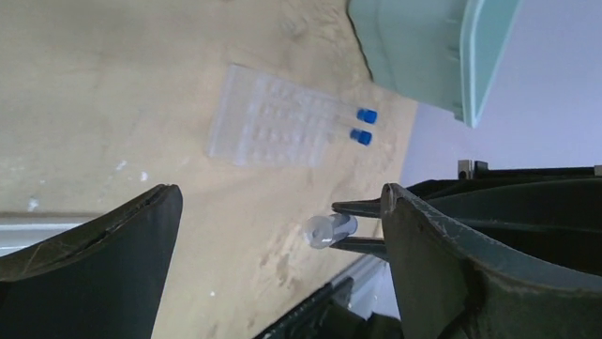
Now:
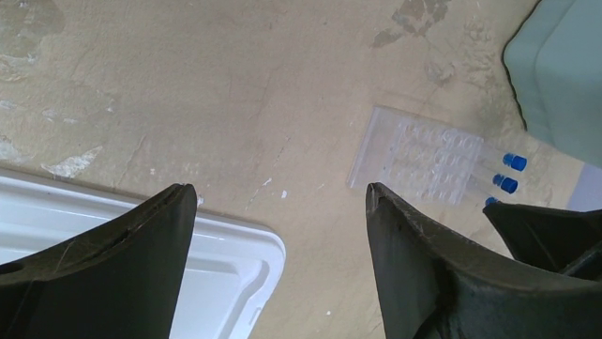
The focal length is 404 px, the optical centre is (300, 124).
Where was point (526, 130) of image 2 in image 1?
[372, 81]
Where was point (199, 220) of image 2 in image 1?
[38, 227]
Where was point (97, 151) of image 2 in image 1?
out of view
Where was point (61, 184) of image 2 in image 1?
out of view
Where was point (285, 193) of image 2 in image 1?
[145, 176]
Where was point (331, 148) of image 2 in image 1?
[191, 117]
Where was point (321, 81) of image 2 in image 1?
[169, 41]
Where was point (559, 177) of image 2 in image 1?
[400, 120]
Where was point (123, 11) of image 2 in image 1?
out of view
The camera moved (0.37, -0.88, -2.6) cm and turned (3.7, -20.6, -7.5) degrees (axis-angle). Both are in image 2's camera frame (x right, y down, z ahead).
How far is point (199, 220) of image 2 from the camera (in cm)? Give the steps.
Match in image 1: (38, 227)
Lens distortion: small
Without the rotation = (38, 227) rotated by (-3.7, 20.6, 7.5) degrees = (198, 216)
Shift in y = 216 - 220 = -4 px, too small to triangulate
Depth ≈ 27.8 cm
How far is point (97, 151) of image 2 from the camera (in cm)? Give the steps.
Match in image 1: out of view, so can't triangulate
Depth ≈ 23.3 cm
